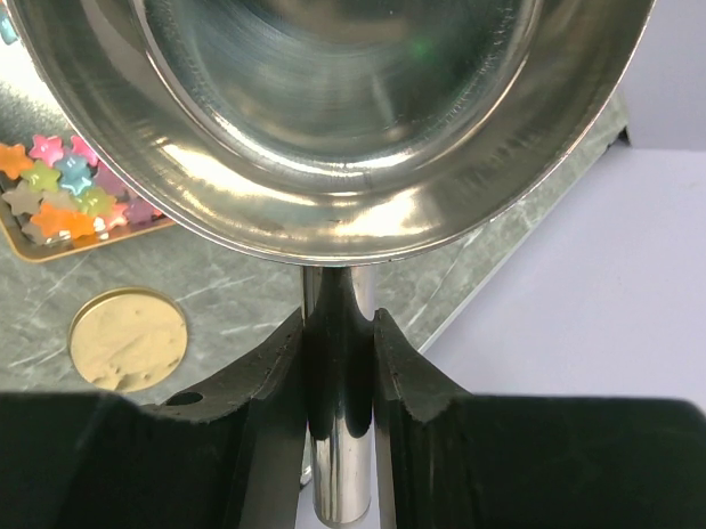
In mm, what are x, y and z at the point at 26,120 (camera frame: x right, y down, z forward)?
(-205, -91, 280)

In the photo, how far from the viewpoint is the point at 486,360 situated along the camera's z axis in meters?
0.518

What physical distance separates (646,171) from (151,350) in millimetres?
626

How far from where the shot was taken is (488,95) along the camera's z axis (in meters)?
0.106

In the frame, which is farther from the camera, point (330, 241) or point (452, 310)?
point (452, 310)

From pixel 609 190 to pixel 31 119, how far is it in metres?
0.633

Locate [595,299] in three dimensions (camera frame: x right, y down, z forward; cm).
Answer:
(27.2, 3.9, 49.6)

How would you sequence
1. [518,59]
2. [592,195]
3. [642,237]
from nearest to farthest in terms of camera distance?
[518,59]
[642,237]
[592,195]

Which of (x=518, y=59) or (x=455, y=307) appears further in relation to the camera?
(x=455, y=307)

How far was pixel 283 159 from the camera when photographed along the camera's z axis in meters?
0.109

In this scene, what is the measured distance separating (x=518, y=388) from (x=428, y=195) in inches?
16.70

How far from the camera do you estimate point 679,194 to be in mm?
532

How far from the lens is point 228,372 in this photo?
0.091 meters

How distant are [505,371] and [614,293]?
14.7 centimetres

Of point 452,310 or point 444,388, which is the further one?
point 452,310

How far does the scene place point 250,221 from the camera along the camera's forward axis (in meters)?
0.104

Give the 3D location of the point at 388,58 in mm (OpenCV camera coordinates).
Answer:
(8, -48, 104)

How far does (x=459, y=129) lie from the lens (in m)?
0.108

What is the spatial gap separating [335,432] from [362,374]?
1.8 cm

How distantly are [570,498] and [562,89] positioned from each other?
94 millimetres

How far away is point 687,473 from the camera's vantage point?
0.098 feet

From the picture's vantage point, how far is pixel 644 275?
48.4cm

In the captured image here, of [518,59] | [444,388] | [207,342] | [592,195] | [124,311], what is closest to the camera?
[444,388]
